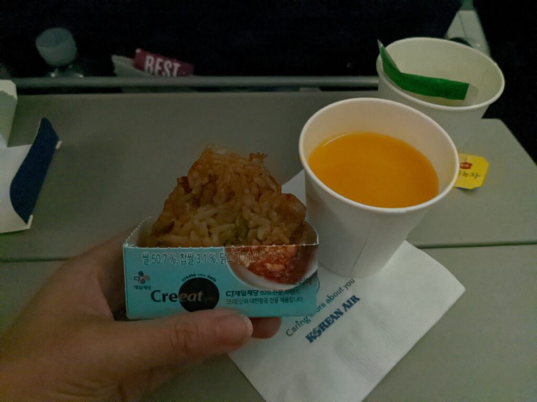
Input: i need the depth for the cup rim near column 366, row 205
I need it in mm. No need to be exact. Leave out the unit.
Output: 222
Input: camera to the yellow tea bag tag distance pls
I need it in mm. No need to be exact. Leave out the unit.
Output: 332
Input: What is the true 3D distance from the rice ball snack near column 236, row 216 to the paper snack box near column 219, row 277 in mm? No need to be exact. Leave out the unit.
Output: 29
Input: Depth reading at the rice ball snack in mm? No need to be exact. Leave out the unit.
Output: 231
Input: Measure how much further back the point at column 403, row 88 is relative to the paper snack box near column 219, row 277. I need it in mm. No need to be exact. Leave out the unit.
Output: 87
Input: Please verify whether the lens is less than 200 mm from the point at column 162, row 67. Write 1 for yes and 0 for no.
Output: 0
